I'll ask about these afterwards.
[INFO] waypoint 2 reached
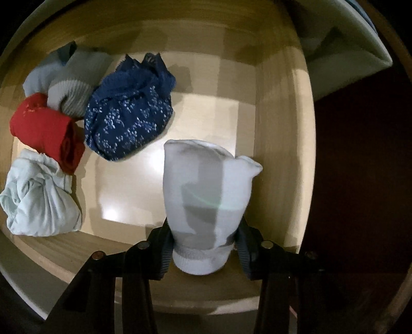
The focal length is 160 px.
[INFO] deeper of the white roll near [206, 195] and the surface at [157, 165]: The surface at [157, 165].
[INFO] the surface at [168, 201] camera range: 81 mm.
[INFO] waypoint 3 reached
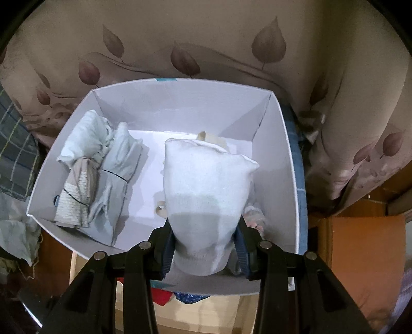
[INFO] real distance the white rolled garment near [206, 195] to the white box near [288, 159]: 98 mm.
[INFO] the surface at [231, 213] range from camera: 91 mm.
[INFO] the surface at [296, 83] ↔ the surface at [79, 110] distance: 379 mm.
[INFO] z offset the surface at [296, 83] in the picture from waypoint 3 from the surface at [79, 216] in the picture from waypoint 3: 66 mm.
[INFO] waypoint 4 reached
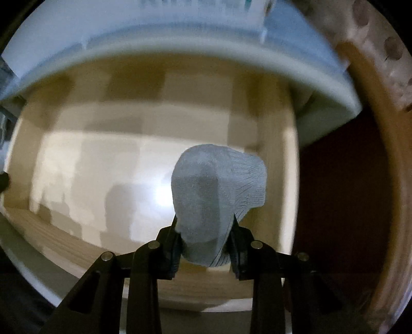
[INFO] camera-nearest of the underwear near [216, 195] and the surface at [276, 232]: The underwear near [216, 195].
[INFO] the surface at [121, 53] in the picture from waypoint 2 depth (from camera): 122 mm.
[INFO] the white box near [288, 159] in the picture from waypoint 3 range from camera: 137 mm.
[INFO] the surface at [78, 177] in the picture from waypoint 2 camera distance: 135 mm.
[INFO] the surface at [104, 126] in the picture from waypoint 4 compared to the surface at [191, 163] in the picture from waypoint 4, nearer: The surface at [191, 163] in the picture from waypoint 4.
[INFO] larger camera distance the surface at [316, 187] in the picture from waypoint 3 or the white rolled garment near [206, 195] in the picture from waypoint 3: The surface at [316, 187] in the picture from waypoint 3.
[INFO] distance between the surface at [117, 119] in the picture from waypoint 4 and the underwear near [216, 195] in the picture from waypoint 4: 213 mm.
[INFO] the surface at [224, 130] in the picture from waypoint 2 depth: 148 mm.
